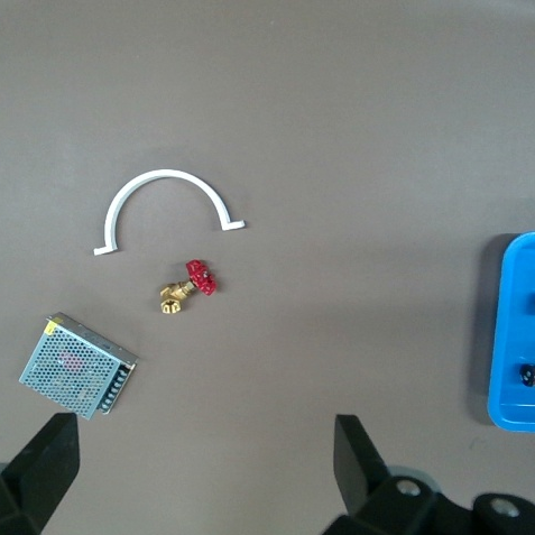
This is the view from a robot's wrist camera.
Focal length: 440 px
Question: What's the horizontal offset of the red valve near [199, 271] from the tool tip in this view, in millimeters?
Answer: Left by 34 millimeters

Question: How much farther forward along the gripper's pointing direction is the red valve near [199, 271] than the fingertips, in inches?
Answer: 15.4 inches

